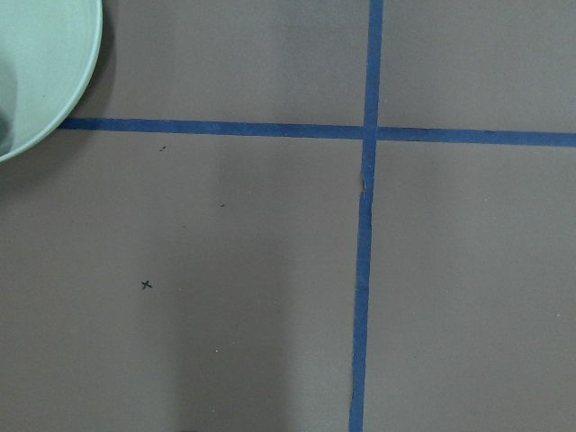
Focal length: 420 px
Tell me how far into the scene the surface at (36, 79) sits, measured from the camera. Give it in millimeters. Depth: 324 mm.
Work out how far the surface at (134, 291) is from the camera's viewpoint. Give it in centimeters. About 32.3 cm from the camera.
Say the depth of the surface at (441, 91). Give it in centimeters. That's 31.4 cm.
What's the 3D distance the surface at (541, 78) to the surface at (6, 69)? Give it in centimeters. Estimated: 41.2 cm.
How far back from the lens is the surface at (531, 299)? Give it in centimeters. Somewhere near 30.7 cm.
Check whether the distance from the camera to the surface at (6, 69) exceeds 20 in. Nope
